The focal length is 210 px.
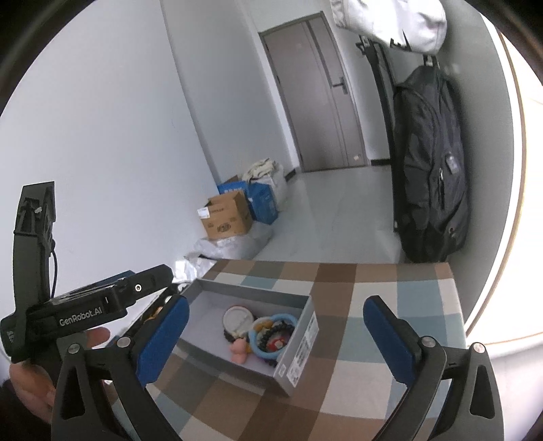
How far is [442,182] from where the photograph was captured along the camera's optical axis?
29.3 cm

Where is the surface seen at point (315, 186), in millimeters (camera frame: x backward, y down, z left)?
(-2016, -488, -377)

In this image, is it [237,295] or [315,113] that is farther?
[315,113]

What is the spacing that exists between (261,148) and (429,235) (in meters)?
1.87

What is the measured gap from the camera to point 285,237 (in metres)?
1.32

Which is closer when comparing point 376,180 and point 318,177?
point 376,180

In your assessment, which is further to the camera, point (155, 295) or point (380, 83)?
point (155, 295)

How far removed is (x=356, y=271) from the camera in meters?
0.30

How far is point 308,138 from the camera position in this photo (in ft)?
7.67

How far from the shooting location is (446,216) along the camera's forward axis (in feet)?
1.04

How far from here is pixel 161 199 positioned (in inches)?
40.40

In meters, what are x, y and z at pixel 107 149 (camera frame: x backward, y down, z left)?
(-0.709, -0.424, 0.836)

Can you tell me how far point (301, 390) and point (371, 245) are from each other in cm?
96.2

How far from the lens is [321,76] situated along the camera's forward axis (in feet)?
5.95

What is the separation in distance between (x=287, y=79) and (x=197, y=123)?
147.7cm

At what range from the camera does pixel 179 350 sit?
25.0cm

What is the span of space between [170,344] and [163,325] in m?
0.01
